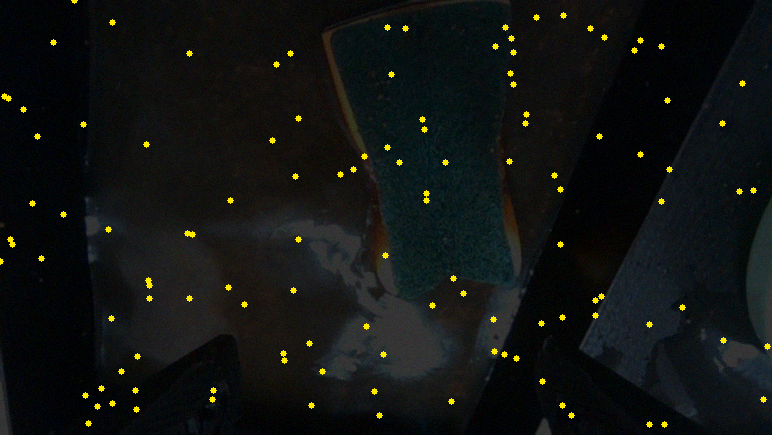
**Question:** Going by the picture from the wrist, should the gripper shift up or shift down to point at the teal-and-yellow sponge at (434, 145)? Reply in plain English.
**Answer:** Up, in the camera frame.

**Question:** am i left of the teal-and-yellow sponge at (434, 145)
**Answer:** Yes

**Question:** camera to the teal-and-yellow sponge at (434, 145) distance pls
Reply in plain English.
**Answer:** The depth is 11.6 cm.

